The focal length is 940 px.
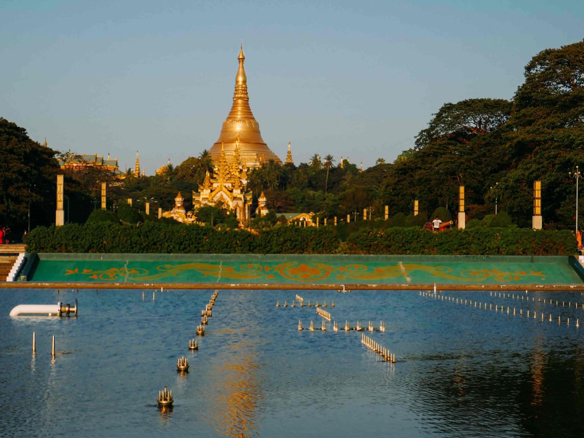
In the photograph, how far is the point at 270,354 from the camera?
2235cm

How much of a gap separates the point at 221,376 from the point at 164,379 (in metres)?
1.20

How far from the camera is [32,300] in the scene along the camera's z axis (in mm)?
35317

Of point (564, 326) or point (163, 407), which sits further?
point (564, 326)

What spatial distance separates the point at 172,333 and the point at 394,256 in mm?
21817

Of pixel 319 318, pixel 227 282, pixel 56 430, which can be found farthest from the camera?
pixel 227 282

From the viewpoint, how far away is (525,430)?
586 inches

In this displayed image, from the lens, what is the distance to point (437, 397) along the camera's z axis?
17341 mm

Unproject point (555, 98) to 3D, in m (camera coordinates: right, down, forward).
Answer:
(19.56, -8.94, 70.76)

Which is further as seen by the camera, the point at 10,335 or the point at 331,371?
the point at 10,335

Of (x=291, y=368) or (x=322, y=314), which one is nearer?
(x=291, y=368)

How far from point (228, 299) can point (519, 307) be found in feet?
35.3

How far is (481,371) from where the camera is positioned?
797 inches

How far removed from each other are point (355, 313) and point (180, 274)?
14.1 meters

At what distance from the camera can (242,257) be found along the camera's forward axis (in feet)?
151

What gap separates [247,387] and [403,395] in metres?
2.95

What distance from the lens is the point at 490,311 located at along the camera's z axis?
33.0 m

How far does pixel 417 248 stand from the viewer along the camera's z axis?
1870 inches

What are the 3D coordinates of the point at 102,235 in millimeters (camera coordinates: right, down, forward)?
(-9376, 809, 46447)

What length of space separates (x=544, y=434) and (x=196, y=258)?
32151 mm

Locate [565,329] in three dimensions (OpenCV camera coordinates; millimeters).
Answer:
(7969, 3220, 27954)

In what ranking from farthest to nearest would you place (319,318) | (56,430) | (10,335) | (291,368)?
(319,318) > (10,335) > (291,368) > (56,430)

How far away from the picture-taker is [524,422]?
15375mm
